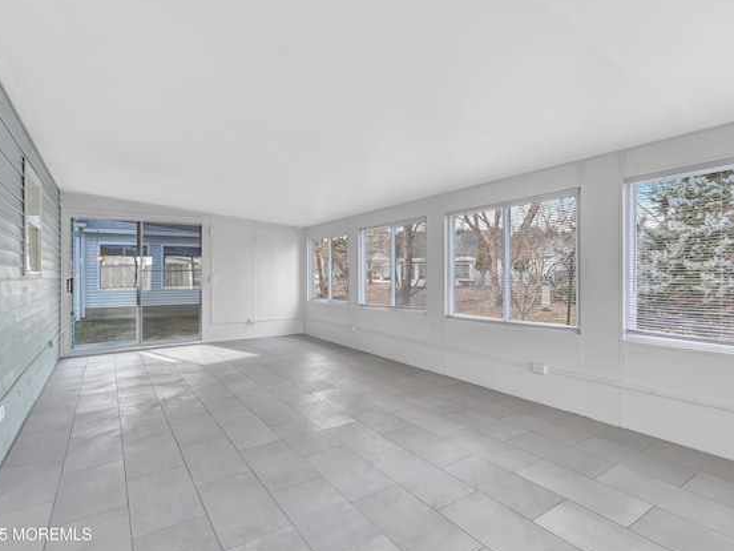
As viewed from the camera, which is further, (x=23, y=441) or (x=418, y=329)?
(x=418, y=329)

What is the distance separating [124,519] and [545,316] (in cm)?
355

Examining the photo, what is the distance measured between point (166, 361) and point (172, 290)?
1704 mm

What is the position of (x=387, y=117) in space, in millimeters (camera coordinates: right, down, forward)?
(147, -1089, 2746)

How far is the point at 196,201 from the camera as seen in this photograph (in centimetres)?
624

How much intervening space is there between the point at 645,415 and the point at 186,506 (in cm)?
322

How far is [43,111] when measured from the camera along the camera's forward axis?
312 cm

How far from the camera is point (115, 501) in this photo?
2246 millimetres

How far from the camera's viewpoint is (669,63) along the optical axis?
1.90 metres

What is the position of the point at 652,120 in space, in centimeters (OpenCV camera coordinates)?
(190, -103, 256)

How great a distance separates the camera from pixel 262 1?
5.51 feet

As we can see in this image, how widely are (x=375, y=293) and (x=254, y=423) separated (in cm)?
332

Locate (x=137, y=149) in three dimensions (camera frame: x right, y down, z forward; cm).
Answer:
(-214, -118, 383)

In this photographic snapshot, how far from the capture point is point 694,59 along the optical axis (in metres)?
1.86

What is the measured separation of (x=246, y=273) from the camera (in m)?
7.66

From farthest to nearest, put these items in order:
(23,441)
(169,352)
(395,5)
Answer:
(169,352) → (23,441) → (395,5)

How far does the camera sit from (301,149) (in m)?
3.51

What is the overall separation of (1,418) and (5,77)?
2.18 meters

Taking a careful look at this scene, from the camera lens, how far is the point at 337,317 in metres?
7.18

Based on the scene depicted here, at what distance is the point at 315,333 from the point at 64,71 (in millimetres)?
5962

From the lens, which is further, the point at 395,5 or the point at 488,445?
the point at 488,445

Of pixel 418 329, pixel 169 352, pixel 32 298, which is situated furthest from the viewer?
pixel 169 352

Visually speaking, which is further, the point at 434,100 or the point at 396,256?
the point at 396,256
